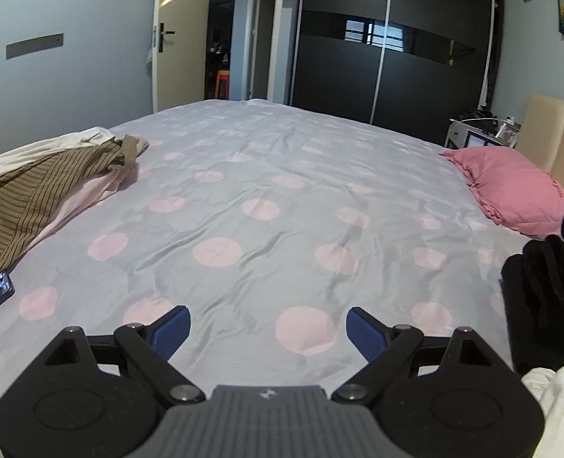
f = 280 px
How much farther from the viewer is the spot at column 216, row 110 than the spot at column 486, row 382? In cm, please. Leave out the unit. 128.8
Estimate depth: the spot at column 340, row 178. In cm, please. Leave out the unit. 72.6
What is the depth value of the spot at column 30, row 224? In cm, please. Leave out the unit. 36.7
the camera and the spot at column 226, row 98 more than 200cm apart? Yes.
